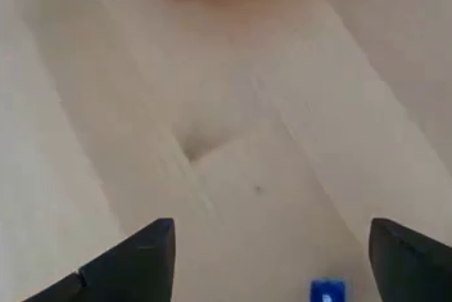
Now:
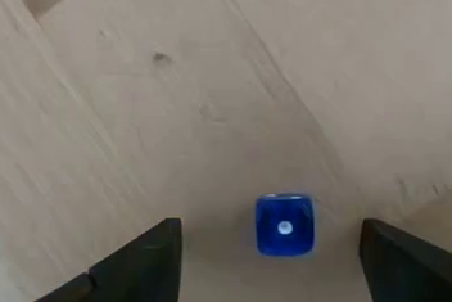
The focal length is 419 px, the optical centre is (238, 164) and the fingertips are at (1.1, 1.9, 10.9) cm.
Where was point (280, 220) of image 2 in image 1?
[323, 294]
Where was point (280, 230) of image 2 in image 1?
[323, 300]
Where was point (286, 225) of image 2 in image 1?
[327, 297]
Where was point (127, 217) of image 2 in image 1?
[223, 290]
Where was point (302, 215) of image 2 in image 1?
[338, 291]
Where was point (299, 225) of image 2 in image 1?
[336, 298]
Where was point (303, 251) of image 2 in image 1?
out of view
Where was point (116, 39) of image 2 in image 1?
[233, 177]
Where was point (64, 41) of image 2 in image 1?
[205, 177]
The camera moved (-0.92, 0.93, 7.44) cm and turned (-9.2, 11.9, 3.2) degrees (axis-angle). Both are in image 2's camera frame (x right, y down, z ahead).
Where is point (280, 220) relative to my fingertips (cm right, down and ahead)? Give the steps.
Same point in image 1: (323, 294)
Lens distortion: small
Without the rotation = (323, 294) rotated by (9.2, -11.9, -3.2) degrees = (238, 219)
Disparity in x = 238 - 280 = -42 px
Pixels from centre = 238 - 238 = 0 px
Depth = (focal length × move right - pixels from centre × move ahead) / disparity = (419 × (-0.92) - 0 × 7.44) / (-42) = (-385.48 - 0) / (-42) = -385.48 / (-42) = 9.2 cm
Right of the camera = (x - centre x) × depth / focal length = (280 - 238) × 9.2 / 419 = 0.9 cm
Down from the camera = (y - centre y) × depth / focal length = (220 - 164) × 9.2 / 419 = 1.2 cm
Offset = (right, down, depth) - fingertips = (0.9, 1.2, 9.2) - (1.1, 1.9, 10.9) = (-0.2, -0.7, -1.7) cm
If I closed now, would that point be between the fingertips? maybe
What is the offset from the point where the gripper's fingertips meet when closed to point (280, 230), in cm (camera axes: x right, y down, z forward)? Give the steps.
Same point in image 1: (323, 300)
Lens distortion: small
Without the rotation = (323, 300) rotated by (9.2, -11.9, -3.2) degrees = (238, 224)
Disparity in x = 238 - 280 = -42 px
Pixels from centre = 238 - 238 = 0 px
Depth = (focal length × move right - pixels from centre × move ahead) / disparity = (419 × (-0.92) - 0 × 7.44) / (-42) = (-385.48 - 0) / (-42) = -385.48 / (-42) = 9.2 cm
Right of the camera = (x - centre x) × depth / focal length = (280 - 238) × 9.2 / 419 = 0.9 cm
Down from the camera = (y - centre y) × depth / focal length = (230 - 164) × 9.2 / 419 = 1.4 cm
Offset = (right, down, depth) - fingertips = (0.9, 1.4, 9.2) - (1.1, 1.9, 10.9) = (-0.2, -0.5, -1.7) cm
If I closed now, would that point be between the fingertips? yes
